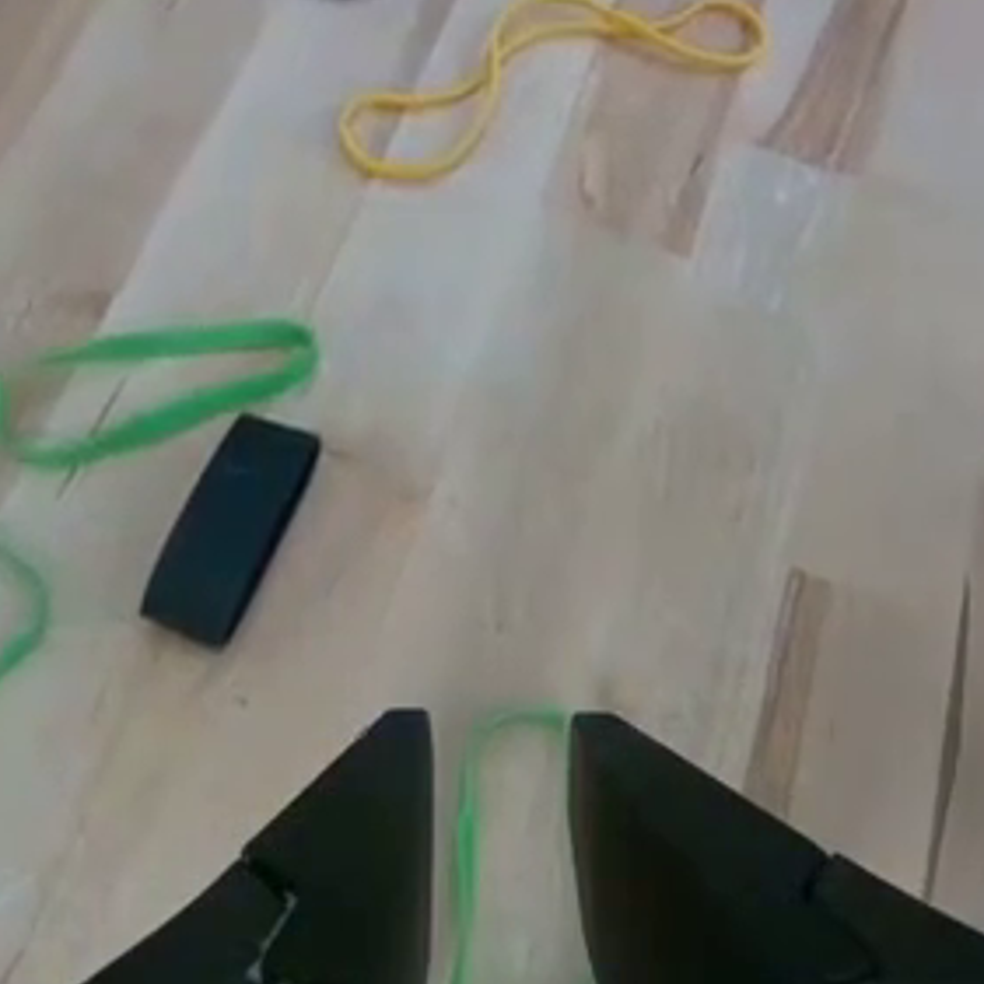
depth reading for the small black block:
248mm
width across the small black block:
21mm
